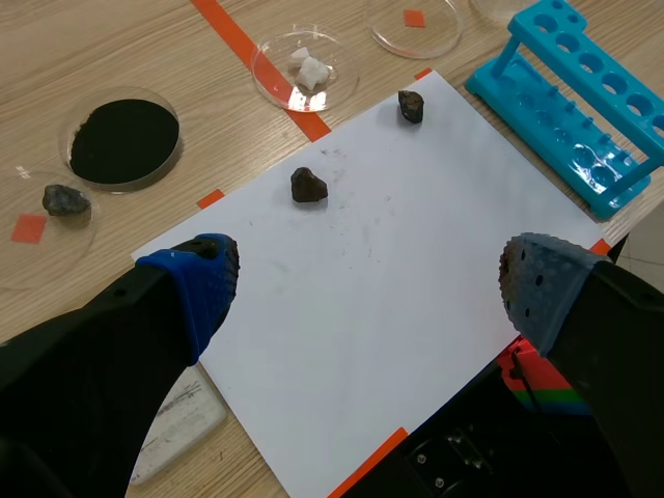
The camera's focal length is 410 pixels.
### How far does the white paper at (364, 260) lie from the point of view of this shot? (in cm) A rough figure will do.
30

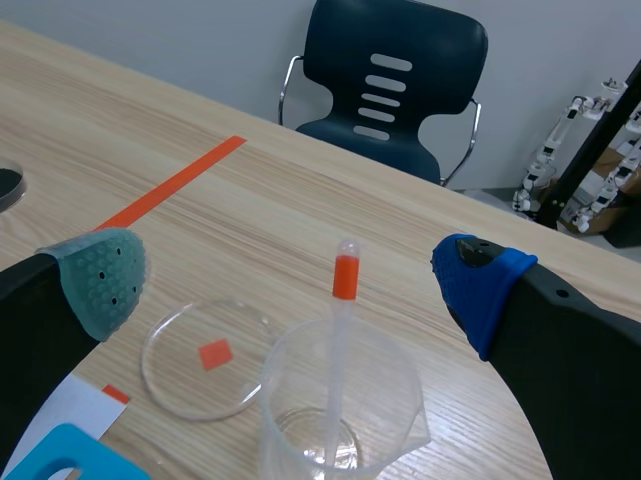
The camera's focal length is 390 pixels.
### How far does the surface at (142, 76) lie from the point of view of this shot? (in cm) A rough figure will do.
58

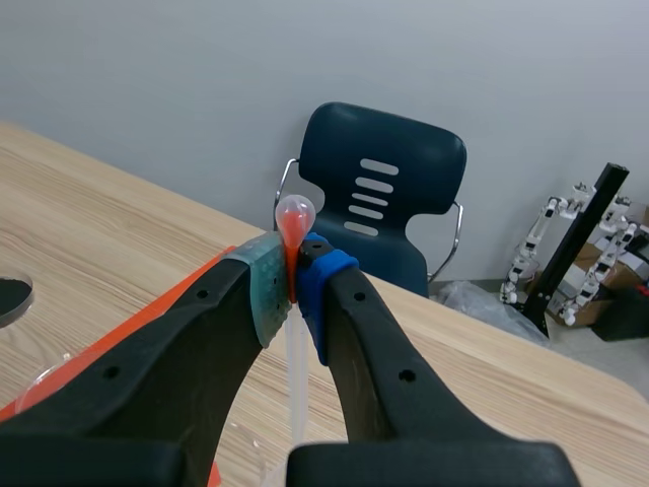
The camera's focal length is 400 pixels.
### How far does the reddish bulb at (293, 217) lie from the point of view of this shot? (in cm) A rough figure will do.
12

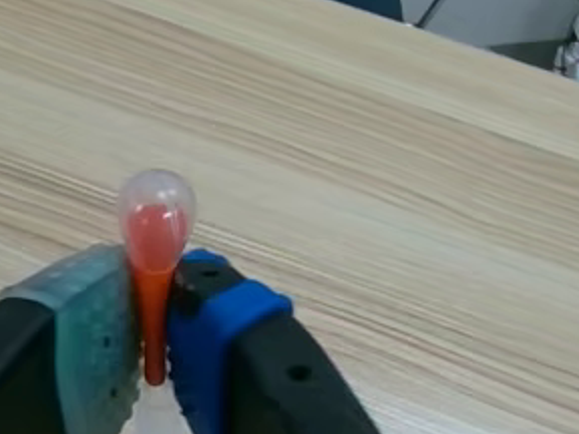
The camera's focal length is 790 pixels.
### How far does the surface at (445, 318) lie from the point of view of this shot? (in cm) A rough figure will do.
31

